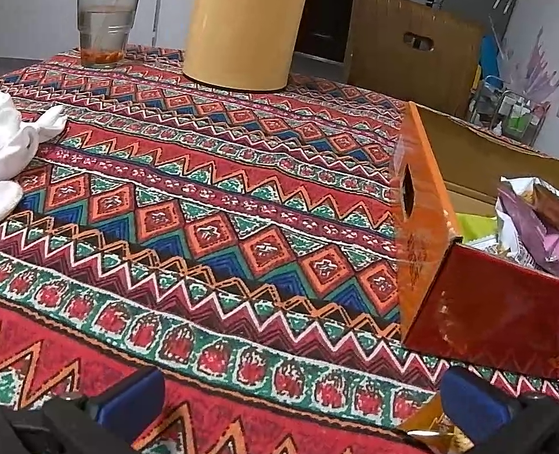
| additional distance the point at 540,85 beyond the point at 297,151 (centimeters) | 149.2 |
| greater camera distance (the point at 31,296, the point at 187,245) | point at 187,245 |
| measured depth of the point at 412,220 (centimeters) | 25.2 |
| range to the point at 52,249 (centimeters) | 22.1 |
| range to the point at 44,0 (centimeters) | 246.6 |
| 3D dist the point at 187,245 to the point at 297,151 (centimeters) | 17.2 |
